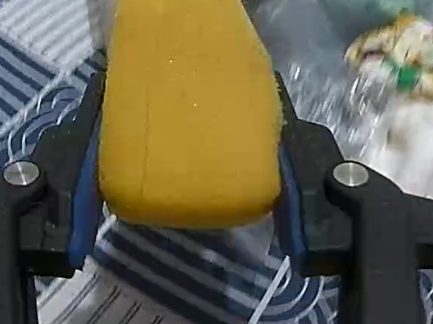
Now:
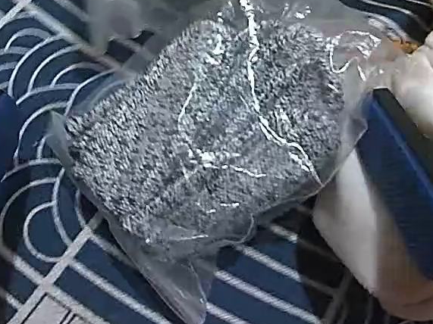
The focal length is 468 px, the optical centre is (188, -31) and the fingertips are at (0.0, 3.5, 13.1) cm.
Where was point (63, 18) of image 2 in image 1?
[94, 84]
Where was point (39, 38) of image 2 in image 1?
[75, 98]
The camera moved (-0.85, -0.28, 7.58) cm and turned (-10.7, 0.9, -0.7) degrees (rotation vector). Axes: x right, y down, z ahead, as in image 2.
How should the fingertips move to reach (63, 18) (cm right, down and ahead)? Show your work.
In image 1: (94, 84)
Lens distortion: too large to triangulate
Depth by eye ≈ 17.0 cm
Right of the camera ≈ -4.7 cm
Down from the camera ≈ 1.8 cm
From the fingertips = (right, down, depth) - fingertips = (-4.7, 1.8, 17.0) - (0.0, 3.5, 13.1) = (-4.7, -1.7, 3.9) cm
Between the fingers? no
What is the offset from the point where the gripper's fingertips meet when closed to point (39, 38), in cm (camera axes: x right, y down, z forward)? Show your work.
In image 1: (75, 98)
Lens distortion: too large to triangulate
Depth by eye ≈ 16.3 cm
Right of the camera ≈ -5.4 cm
Down from the camera ≈ 2.5 cm
From the fingertips = (right, down, depth) - fingertips = (-5.4, 2.5, 16.3) - (0.0, 3.5, 13.1) = (-5.4, -1.0, 3.2) cm
Between the fingers? no
